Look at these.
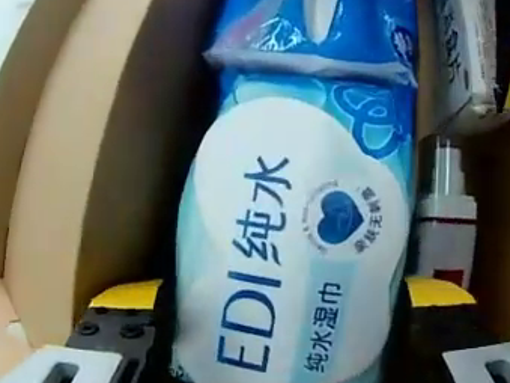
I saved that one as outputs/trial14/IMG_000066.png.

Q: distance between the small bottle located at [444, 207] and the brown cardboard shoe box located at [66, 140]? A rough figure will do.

162 mm.

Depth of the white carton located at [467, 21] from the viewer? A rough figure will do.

95 mm.

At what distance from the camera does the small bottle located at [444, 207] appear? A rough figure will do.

122 mm.

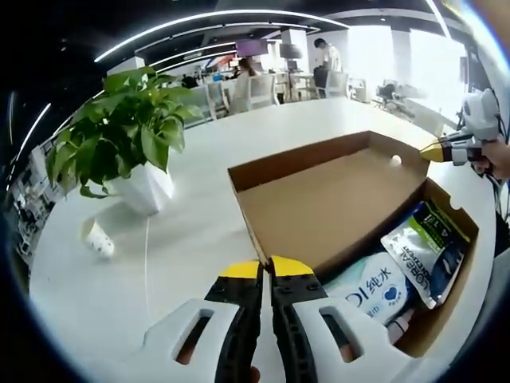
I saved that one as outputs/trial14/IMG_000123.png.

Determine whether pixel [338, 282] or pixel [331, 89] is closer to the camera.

Pixel [338, 282].

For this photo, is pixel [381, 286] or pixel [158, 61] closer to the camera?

Pixel [381, 286].

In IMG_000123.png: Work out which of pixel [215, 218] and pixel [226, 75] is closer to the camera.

Pixel [215, 218].

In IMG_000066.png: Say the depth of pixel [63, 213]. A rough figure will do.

97 mm.

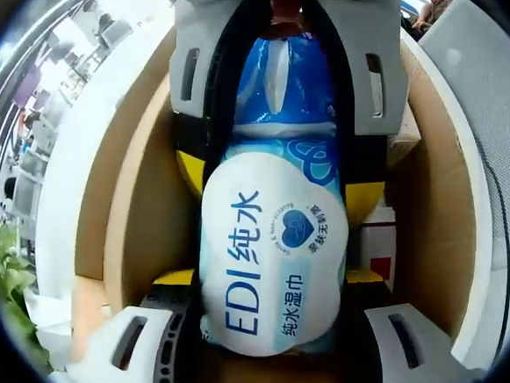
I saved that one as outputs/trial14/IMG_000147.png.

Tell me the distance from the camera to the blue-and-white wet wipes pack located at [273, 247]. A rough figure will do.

84 mm.

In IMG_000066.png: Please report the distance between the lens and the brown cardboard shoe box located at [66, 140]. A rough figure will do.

113 mm.

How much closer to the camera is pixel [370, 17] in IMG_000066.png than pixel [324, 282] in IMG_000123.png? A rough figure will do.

30 mm.

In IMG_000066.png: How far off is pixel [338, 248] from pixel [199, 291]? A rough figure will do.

48 mm.

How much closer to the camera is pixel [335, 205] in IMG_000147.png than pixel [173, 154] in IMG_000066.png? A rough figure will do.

37 mm.

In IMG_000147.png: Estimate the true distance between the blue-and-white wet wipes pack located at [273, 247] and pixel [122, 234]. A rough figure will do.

71 mm.

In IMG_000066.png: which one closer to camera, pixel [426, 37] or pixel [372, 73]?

Pixel [372, 73].

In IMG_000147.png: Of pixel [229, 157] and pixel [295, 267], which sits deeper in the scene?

Pixel [229, 157].

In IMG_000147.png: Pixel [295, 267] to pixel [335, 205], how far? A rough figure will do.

36 mm.

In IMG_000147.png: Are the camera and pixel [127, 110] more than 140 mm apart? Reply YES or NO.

YES.

